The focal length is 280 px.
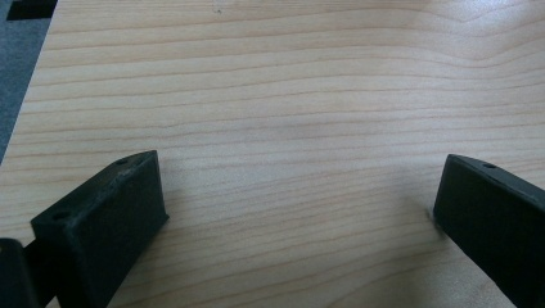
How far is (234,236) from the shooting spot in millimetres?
99

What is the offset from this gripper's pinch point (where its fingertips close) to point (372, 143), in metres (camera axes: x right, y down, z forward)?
(0.031, -0.012, 0.000)

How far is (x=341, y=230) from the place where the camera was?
10.0 cm

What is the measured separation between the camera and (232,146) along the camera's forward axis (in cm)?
11.3

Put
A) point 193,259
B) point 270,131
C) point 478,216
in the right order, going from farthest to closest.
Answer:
point 270,131, point 193,259, point 478,216

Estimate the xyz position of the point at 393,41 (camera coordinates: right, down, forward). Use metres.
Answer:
(0.060, -0.056, 0.137)

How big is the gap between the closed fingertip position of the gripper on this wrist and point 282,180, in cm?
0.9

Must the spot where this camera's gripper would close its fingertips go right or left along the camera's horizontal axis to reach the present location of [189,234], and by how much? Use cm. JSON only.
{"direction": "left", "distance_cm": 3.9}

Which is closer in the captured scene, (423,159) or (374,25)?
(423,159)

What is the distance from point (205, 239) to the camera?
0.10 m

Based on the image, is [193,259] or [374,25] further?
[374,25]

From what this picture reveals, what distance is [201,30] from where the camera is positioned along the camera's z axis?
0.14 meters

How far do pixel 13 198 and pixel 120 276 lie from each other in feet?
0.24

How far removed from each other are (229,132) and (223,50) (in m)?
0.05

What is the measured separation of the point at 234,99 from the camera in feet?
0.40

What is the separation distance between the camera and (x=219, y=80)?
127 mm

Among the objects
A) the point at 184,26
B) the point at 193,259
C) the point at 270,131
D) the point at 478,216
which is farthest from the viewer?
the point at 184,26

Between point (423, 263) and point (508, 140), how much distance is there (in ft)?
0.22

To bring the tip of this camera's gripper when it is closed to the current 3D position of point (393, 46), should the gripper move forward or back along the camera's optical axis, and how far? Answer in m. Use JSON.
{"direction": "forward", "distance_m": 0.022}

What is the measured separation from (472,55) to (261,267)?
13.7 centimetres

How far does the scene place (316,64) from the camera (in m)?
0.13

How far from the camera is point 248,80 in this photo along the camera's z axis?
127 millimetres

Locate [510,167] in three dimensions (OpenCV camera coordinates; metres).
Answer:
(0.095, 0.005, 0.110)

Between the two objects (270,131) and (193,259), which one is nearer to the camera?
(193,259)

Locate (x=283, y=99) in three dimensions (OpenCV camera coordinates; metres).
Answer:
(0.005, -0.024, 0.123)

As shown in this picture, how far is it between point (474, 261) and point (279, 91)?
92 mm

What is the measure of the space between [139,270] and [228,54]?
0.323ft
